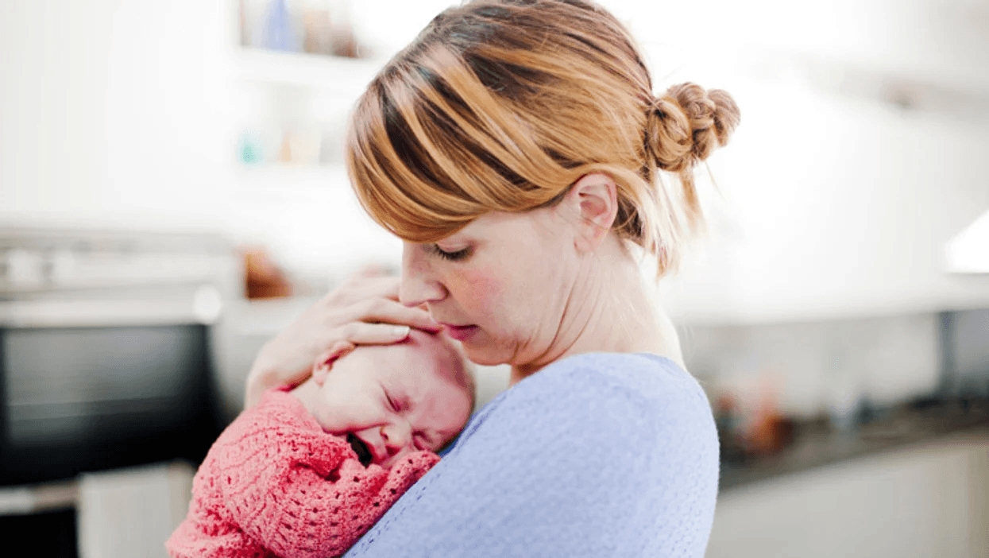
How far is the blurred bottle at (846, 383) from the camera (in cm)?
352.1
